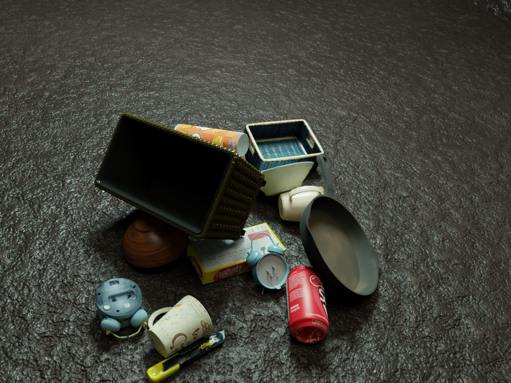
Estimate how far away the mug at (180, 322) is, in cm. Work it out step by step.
Opposite edges: (150, 340), (206, 309)
Physical span across the line of sight: about 11.8 cm
Apparent span = sqrt((206 - 150)^2 + (340 - 309)^2) = 64 px
Focal length: about 490 px
Depth = focal length * physical span / apparent span = 490 * 11.8 / 64 = 90.3 cm
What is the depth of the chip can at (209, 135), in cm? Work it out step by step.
Opposite edges: (178, 124), (246, 152)
Physical span across the line of sight: about 20.1 cm
Apparent span = sqrt((246 - 178)^2 + (152 - 124)^2) = 74 px
Depth = focal length * physical span / apparent span = 490 * 20.1 / 74 = 133.1 cm
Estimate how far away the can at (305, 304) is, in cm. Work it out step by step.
Opposite edges: (306, 265), (309, 343)
Physical span across the line of sight: about 15.3 cm
Apparent span = sqrt((309 - 306)^2 + (343 - 265)^2) = 78 px
Depth = focal length * physical span / apparent span = 490 * 15.3 / 78 = 96.1 cm
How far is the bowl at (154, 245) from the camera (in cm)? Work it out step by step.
Opposite edges: (122, 241), (188, 241)
Physical span across the line of sight: about 14.2 cm
Apparent span = 188 - 122 = 66 px
Depth = focal length * physical span / apparent span = 490 * 14.2 / 66 = 105.4 cm
